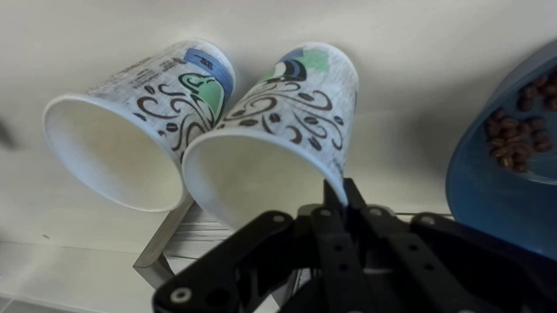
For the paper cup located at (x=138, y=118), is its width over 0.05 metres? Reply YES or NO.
YES
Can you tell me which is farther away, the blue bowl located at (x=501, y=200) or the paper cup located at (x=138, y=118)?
blue bowl
